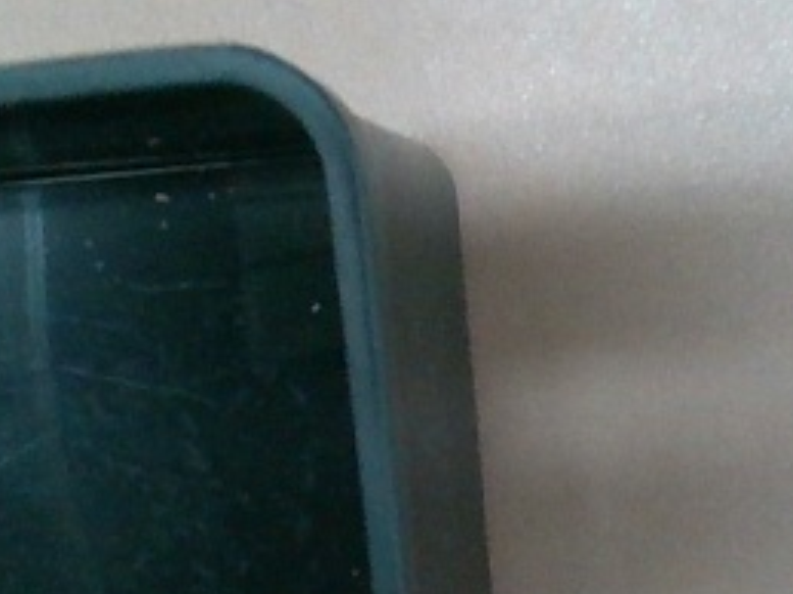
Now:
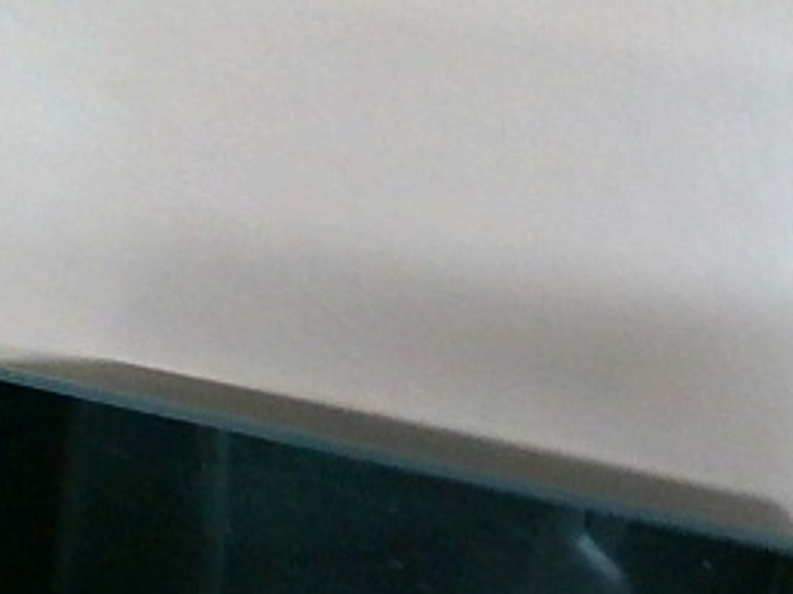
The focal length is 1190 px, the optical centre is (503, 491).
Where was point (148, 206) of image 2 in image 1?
out of view
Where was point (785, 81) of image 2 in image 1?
out of view
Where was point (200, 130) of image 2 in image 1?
out of view
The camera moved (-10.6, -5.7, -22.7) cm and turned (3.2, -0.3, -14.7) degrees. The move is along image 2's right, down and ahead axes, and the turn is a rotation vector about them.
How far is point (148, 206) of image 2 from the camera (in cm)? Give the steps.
Same point in image 1: out of view, so can't triangulate
Depth by eye ≈ 48.5 cm
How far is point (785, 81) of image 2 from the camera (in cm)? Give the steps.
Same point in image 1: out of view, so can't triangulate
Depth by eye ≈ 42.3 cm
